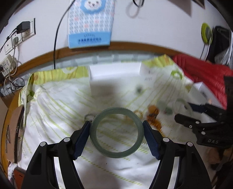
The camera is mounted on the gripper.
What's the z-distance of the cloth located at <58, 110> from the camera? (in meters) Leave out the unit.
0.183
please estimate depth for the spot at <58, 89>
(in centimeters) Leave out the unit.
23.1
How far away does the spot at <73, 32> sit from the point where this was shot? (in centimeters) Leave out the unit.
19.8
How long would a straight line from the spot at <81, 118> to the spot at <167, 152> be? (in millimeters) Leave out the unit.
167
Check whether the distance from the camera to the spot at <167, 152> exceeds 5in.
Nope.
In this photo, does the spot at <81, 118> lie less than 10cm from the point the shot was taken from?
Nope.
